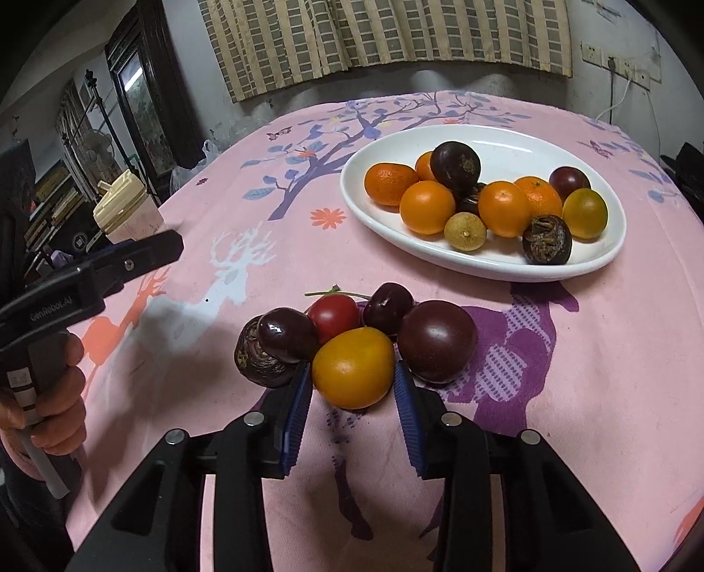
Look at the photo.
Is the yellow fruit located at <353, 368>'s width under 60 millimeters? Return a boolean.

true

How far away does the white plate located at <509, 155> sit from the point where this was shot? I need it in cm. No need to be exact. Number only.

24

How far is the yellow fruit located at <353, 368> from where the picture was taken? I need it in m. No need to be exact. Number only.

0.11

